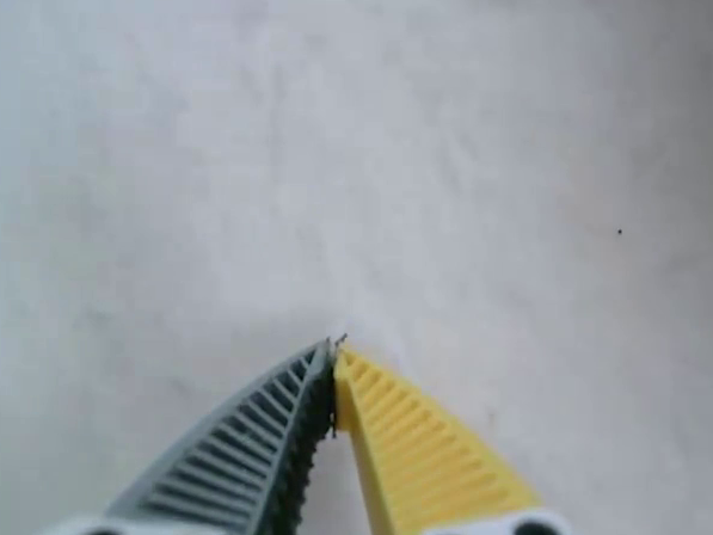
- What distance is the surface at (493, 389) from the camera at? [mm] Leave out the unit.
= 132
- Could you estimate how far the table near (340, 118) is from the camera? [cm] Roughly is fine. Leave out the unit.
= 15
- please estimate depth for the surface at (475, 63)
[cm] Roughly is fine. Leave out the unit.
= 15
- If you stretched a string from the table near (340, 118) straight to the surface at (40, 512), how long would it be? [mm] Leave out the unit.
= 137
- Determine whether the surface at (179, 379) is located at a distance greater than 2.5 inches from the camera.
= yes
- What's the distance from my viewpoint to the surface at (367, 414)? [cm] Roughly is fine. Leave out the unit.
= 10
